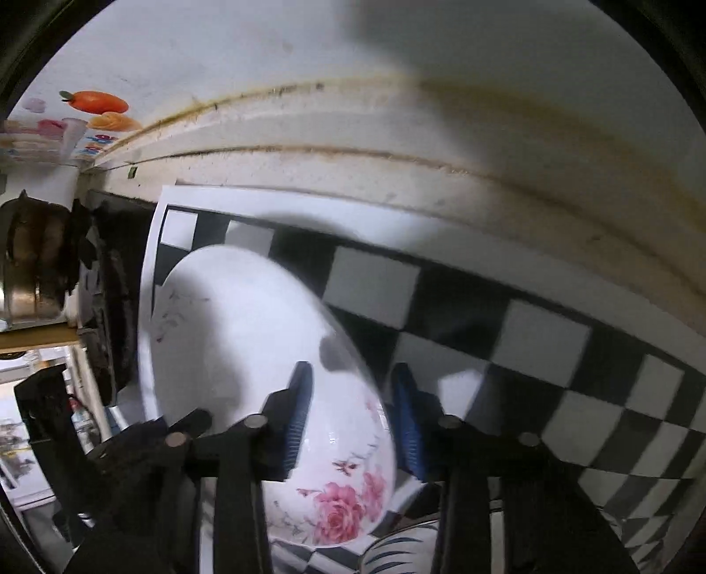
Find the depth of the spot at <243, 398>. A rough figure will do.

Approximately 17 centimetres

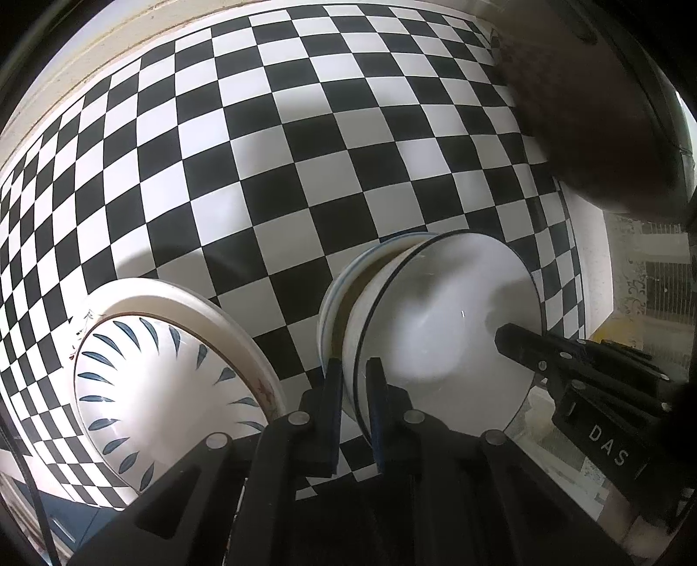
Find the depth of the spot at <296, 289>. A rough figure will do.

Approximately 20 centimetres

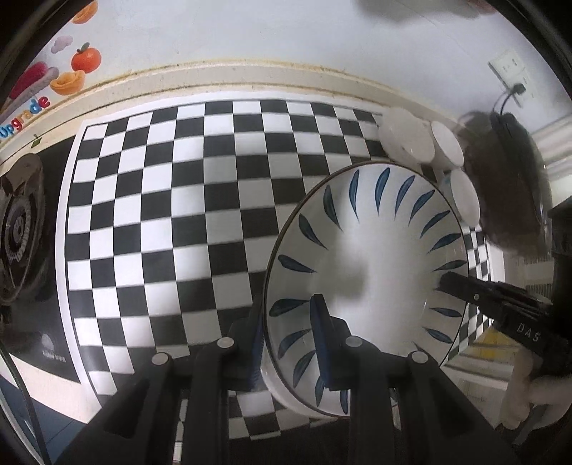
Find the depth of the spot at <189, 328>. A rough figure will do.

Approximately 23 centimetres

